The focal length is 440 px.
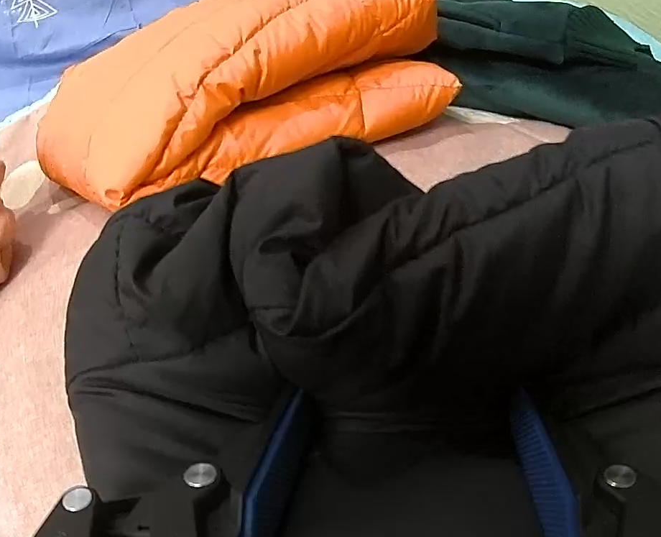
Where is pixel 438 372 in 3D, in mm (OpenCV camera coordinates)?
(24, 24, 97)

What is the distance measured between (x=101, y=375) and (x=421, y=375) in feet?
0.280

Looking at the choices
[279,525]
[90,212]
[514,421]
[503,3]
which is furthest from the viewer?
[503,3]

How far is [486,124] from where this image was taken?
0.906ft

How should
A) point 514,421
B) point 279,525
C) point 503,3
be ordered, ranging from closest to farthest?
point 279,525 < point 514,421 < point 503,3

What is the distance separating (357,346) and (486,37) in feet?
0.974

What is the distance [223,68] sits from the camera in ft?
0.631

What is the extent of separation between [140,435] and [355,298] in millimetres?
66

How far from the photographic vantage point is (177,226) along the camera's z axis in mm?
122

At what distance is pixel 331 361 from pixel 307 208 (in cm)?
3.4

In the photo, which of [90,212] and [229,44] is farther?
[90,212]

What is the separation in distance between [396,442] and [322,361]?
0.097 ft

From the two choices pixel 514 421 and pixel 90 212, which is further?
pixel 90 212

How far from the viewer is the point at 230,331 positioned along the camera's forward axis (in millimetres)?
107

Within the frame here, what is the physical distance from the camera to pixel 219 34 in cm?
20.0

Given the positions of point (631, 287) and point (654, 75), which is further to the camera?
point (654, 75)

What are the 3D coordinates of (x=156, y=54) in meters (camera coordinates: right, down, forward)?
(-0.099, -0.115, 0.207)

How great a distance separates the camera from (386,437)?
0.338ft

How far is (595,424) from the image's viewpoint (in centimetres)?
9.2

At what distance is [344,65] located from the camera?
0.782ft

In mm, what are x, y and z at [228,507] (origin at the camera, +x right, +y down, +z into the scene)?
(-20, 42, 70)

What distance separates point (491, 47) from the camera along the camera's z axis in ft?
0.956
